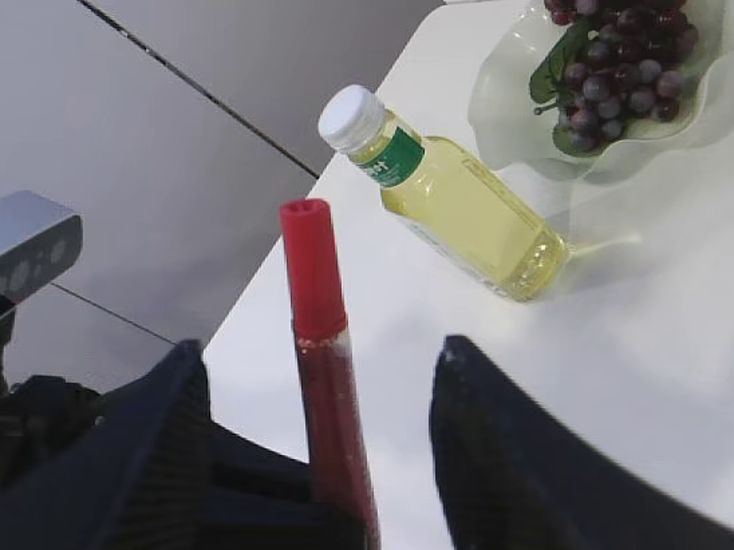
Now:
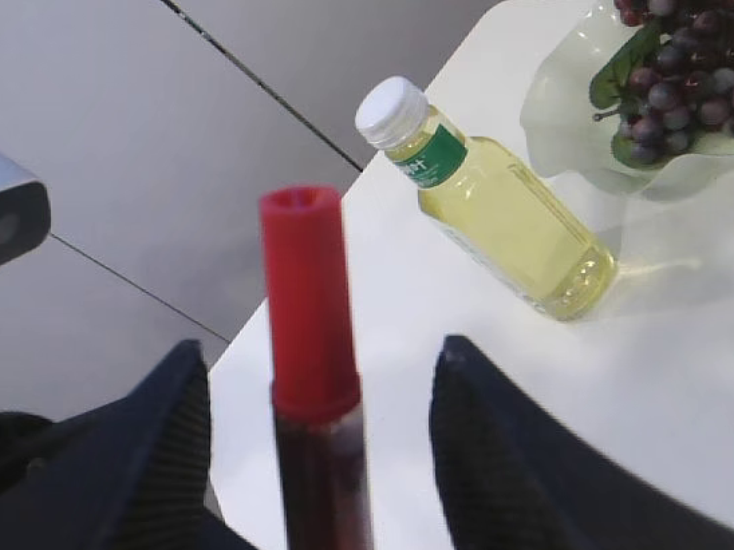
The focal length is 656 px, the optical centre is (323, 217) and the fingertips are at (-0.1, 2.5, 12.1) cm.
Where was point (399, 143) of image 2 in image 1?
[361, 147]
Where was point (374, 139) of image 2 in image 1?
[337, 145]
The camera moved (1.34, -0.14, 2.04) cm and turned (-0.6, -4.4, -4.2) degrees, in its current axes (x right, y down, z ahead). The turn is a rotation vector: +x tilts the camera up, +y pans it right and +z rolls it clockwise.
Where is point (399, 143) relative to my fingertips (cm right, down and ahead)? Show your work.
Same point in image 1: (361, 147)
Lens distortion: small
Without the rotation = (361, 147) rotated by (0.6, 4.4, 4.2) degrees = (417, 144)
Shift in x = 417 - 399 = 18 px
Pixels from centre = 417 - 323 = 94 px
Depth = (focal length × move right - pixels from centre × move ahead) / shift = (656 × 1.34 - 94 × 2.04) / 18 = (879.04 - 191.76) / 18 = 687.28 / 18 = 38.2 cm
Right of the camera = (x - centre x) × depth / focal length = (399 - 323) × 38.2 / 656 = 4.4 cm
Down from the camera = (y - centre y) × depth / focal length = (143 - 217) × 38.2 / 656 = -4.3 cm
From the fingertips = (right, down, depth) - fingertips = (4.4, -4.3, 38.2) - (-0.1, 2.5, 12.1) = (4.5, -6.8, 26.1) cm
Would closing now pinch that exact spot? no
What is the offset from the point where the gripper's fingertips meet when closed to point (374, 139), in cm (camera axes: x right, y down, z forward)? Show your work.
Same point in image 1: (337, 145)
Lens distortion: small
Without the rotation = (337, 145) rotated by (0.6, 4.4, 4.2) degrees = (393, 141)
Shift in x = 393 - 374 = 19 px
Pixels from centre = 393 - 323 = 70 px
Depth = (focal length × move right - pixels from centre × move ahead) / shift = (656 × 1.34 - 70 × 2.04) / 19 = (879.04 - 142.8) / 19 = 736.24 / 19 = 38.7 cm
Right of the camera = (x - centre x) × depth / focal length = (374 - 323) × 38.7 / 656 = 3.0 cm
Down from the camera = (y - centre y) × depth / focal length = (139 - 217) × 38.7 / 656 = -4.6 cm
From the fingertips = (right, down, depth) - fingertips = (3.0, -4.6, 38.7) - (-0.1, 2.5, 12.1) = (3.1, -7.1, 26.6) cm
Would closing now pinch that exact spot? no
